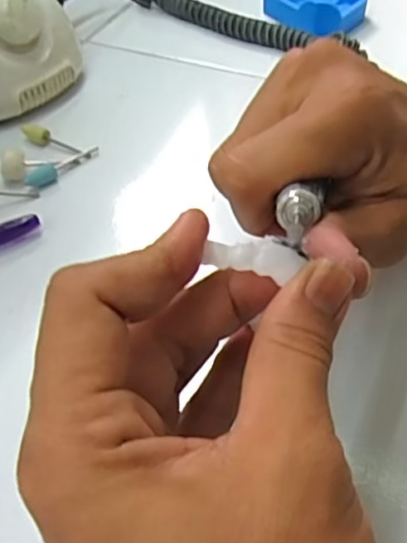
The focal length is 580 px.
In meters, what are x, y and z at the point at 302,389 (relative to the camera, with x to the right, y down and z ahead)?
(0.026, 0.031, 0.146)

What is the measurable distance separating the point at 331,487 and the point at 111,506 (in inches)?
1.98

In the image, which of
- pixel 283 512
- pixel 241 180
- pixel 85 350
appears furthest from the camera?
pixel 241 180

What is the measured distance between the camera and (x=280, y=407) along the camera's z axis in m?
0.141

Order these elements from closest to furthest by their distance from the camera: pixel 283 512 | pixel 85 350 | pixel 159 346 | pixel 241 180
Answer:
pixel 283 512
pixel 85 350
pixel 159 346
pixel 241 180

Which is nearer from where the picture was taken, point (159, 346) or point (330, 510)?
point (330, 510)

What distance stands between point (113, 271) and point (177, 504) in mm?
62

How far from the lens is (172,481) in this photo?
5.13 inches

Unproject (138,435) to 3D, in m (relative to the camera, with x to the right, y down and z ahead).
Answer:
(-0.016, 0.041, 0.140)

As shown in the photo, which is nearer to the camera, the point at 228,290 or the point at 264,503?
the point at 264,503

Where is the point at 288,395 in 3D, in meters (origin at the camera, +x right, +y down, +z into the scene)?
(0.022, 0.032, 0.144)

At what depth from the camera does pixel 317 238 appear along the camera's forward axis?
7.58 inches

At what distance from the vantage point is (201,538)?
0.119 meters

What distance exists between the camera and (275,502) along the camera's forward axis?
12.4cm

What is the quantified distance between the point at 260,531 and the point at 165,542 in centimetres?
2.1

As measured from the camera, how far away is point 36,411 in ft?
0.450

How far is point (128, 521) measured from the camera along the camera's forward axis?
0.403 feet

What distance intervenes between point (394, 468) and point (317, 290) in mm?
98

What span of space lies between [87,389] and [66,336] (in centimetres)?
1.4

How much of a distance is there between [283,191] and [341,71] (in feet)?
0.170

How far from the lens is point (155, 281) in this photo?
15.8 cm

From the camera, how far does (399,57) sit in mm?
567

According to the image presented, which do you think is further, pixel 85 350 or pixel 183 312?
pixel 183 312
